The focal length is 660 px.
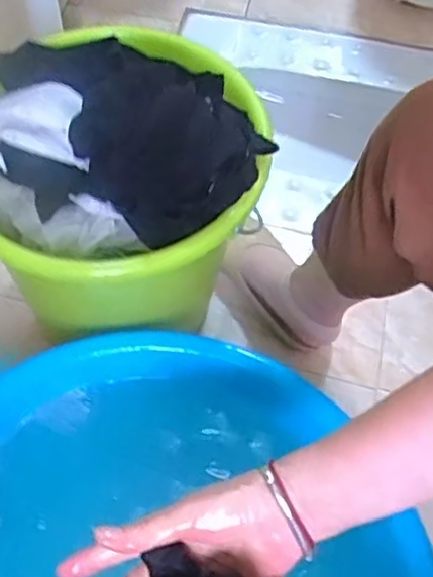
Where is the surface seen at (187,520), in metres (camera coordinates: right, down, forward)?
(-0.020, 0.149, 0.436)

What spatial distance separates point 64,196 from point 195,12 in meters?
0.679

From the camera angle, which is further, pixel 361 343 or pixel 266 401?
pixel 361 343

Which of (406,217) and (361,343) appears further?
(361,343)

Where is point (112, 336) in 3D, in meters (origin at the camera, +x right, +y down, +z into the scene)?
(-0.108, 0.049, 0.677)

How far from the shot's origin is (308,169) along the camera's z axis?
48.14 inches

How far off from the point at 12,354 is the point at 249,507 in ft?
1.509

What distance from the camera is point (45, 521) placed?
0.634 metres

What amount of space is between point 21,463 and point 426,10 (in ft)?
3.277

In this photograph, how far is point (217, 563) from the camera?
1.491ft

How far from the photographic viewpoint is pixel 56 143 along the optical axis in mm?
580

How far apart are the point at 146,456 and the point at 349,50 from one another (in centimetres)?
79.8

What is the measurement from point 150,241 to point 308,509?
0.279 metres

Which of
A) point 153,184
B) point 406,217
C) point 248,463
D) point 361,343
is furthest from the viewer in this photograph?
point 361,343

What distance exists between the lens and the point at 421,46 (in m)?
1.123

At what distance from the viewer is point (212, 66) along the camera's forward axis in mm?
686

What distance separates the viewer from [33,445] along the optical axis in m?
0.662

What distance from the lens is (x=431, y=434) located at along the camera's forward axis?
0.405 meters

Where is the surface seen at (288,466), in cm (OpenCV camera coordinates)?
(4.5, 11.4, 44.1)

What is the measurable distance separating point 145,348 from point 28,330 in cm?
20.6

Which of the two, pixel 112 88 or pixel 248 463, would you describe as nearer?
pixel 112 88

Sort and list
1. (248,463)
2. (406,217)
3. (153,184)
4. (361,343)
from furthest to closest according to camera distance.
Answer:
(361,343) → (248,463) → (153,184) → (406,217)

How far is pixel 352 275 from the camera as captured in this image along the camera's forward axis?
62.2cm
